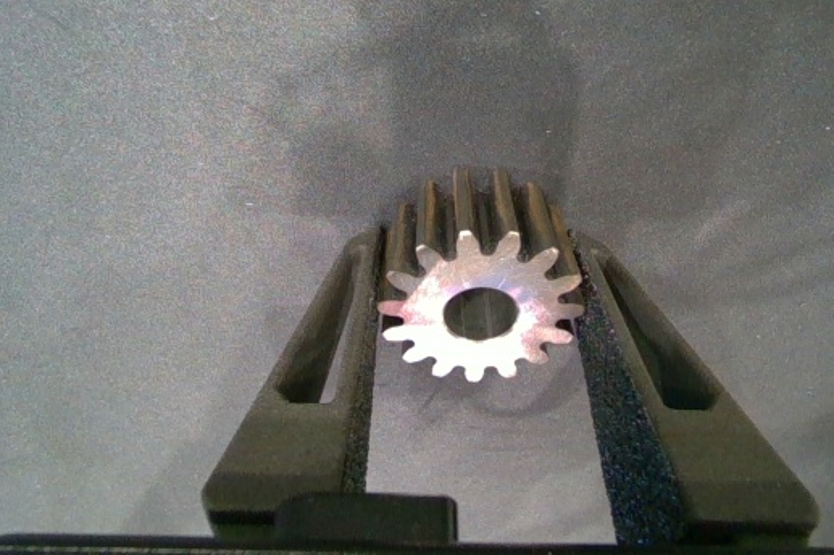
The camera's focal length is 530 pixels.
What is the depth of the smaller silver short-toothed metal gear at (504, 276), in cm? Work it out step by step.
True size ≈ 3.9 cm
Endpoints: (385, 272), (579, 280)
Size in pixels = √((579 - 385)² + (280 - 272)²) = 194 px
Depth = focal length · true size / size in pixels = 530 · 3.9 / 194 = 10.7 cm
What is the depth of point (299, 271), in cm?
13.1
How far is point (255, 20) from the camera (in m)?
0.094
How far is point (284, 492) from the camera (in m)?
0.065
